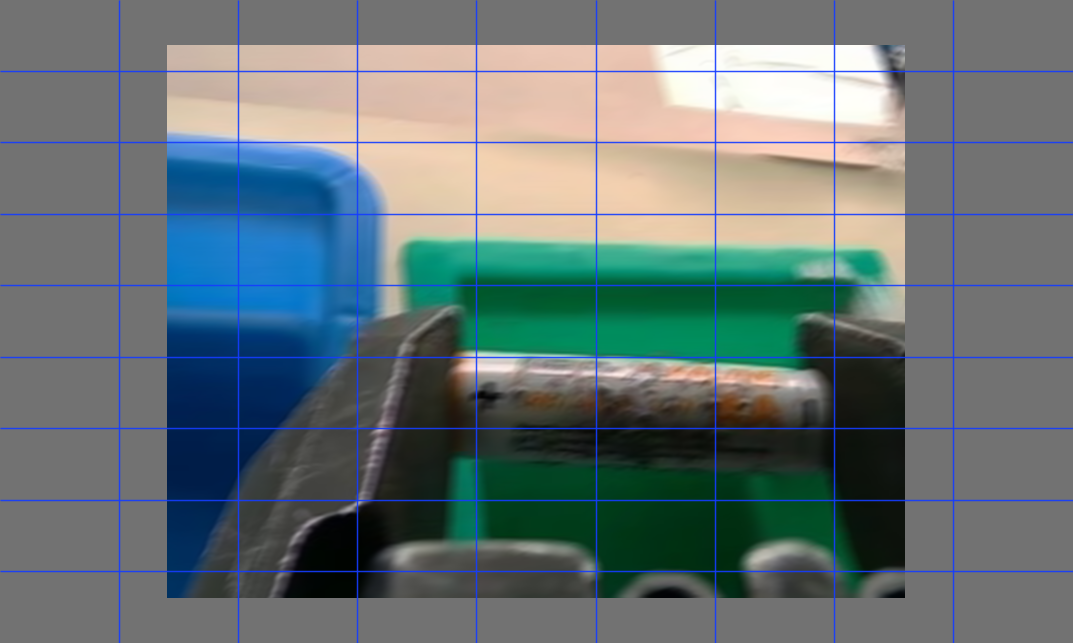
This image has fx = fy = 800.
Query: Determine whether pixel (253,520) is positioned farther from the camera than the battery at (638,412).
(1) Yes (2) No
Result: 2
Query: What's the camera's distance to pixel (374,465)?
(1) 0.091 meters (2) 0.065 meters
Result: 2
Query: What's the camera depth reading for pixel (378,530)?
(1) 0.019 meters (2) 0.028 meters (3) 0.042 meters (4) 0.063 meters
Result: 4
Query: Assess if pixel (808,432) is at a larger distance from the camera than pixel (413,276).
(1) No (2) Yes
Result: 1
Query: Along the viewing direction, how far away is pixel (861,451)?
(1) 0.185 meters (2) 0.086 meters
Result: 2
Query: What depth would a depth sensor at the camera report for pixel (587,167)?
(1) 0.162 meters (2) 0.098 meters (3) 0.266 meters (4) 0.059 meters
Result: 3
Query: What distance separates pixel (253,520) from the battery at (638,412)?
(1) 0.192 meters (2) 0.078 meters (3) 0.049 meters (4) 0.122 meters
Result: 3
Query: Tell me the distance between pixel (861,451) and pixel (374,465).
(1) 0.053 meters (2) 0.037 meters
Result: 1
